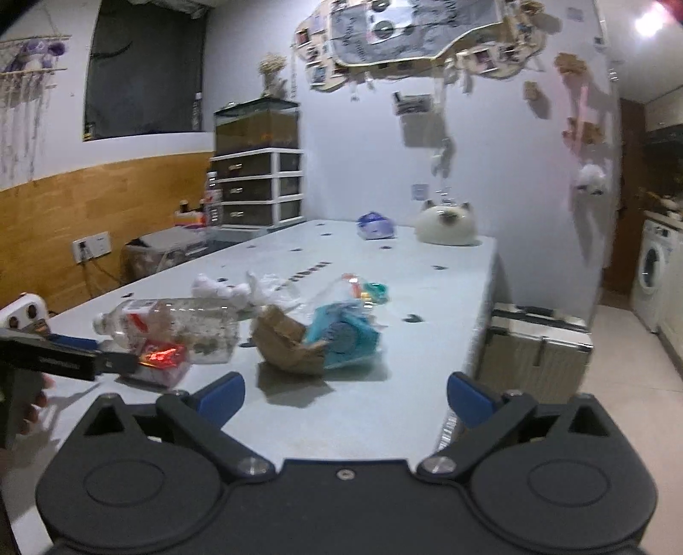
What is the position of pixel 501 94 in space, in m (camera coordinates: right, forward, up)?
(0.484, 0.770, 0.640)

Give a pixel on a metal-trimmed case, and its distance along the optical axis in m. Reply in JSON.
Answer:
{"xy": [538, 349], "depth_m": 0.783}

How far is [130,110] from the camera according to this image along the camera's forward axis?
37.96 inches

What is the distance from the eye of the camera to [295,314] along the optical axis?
0.468m

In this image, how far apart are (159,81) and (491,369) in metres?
1.824

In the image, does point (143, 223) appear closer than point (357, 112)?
No

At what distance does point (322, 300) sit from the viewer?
1.397 feet

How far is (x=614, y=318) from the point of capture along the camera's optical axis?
1937 millimetres

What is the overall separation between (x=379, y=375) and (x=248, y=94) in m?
1.396

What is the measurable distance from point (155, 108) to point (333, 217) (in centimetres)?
101.7

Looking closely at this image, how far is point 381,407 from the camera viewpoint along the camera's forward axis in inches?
11.04

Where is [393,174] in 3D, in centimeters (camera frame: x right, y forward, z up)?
(15.6, 104.8, 42.8)

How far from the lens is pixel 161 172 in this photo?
114.9cm

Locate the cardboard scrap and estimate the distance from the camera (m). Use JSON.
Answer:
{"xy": [286, 342], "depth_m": 0.290}

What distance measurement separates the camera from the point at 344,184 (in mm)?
1149

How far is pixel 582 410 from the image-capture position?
0.237ft

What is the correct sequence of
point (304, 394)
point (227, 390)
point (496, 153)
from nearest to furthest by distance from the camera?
point (227, 390) < point (304, 394) < point (496, 153)

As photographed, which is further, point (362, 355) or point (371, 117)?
point (371, 117)

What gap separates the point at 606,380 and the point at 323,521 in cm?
195.2
